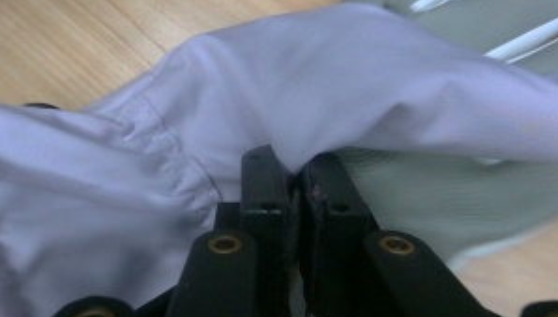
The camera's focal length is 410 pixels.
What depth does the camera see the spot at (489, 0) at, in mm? 181 millimeters
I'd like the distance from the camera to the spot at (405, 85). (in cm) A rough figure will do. 9 centimeters
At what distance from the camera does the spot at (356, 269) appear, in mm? 76 millimeters
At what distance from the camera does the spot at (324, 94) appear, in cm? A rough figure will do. 10 centimeters
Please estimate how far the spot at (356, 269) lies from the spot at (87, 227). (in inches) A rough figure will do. 3 inches
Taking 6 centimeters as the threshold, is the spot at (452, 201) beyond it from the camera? Yes
